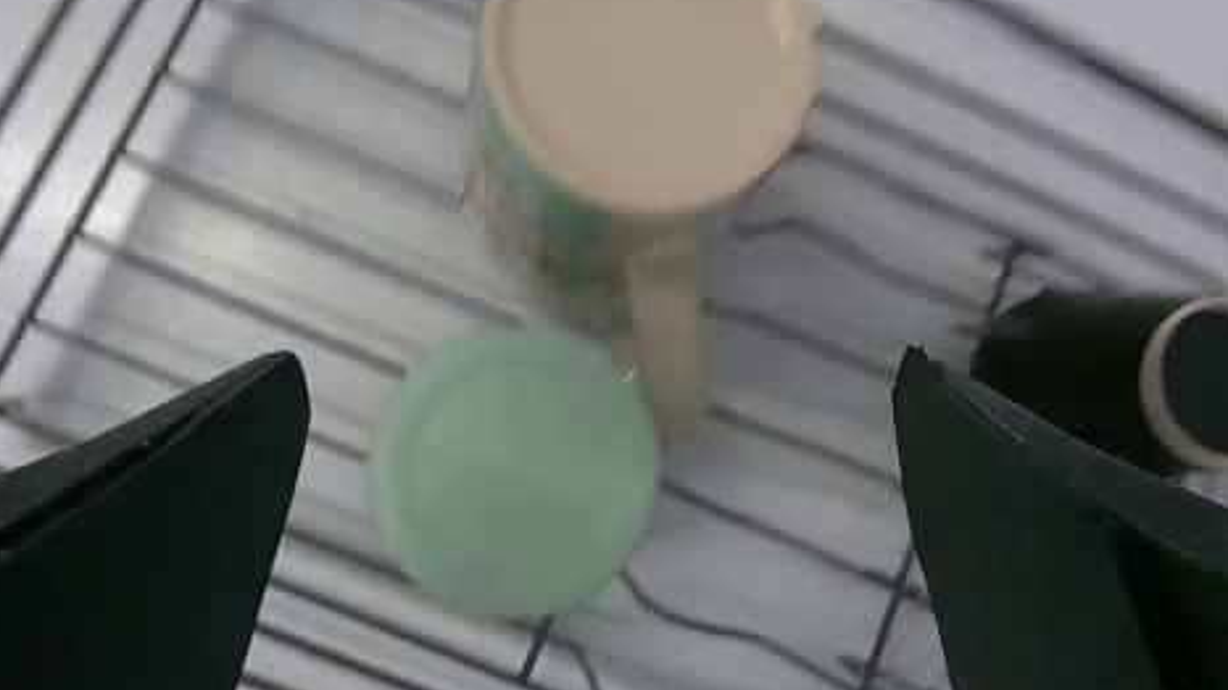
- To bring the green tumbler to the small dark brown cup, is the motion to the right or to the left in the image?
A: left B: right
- B
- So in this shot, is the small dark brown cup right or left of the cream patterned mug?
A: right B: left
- A
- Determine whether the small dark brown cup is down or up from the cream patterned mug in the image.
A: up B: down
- B
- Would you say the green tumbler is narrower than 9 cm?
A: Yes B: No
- A
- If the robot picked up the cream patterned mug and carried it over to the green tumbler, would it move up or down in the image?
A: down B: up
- A
